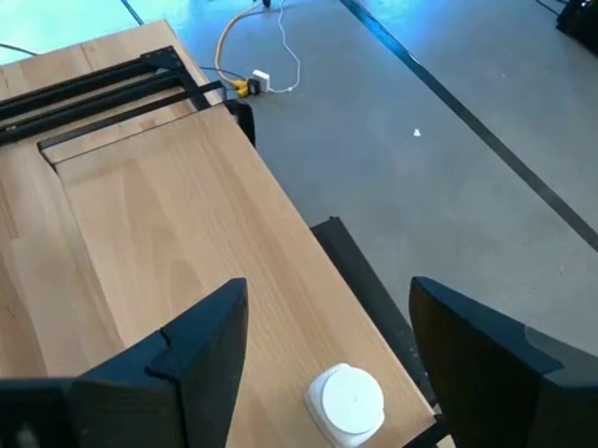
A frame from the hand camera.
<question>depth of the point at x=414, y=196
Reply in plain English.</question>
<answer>From the viewpoint of this photo, the point at x=414, y=196 is 65.0 inches away.</answer>
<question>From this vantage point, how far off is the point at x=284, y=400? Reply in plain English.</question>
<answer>Along the camera's viewing axis, the point at x=284, y=400 is 12.9 inches out.</answer>
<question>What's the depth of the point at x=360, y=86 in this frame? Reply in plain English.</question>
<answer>The point at x=360, y=86 sits 76.8 inches from the camera.</answer>
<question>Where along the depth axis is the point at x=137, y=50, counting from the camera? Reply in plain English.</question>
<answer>The range from the camera to the point at x=137, y=50 is 28.5 inches.</answer>
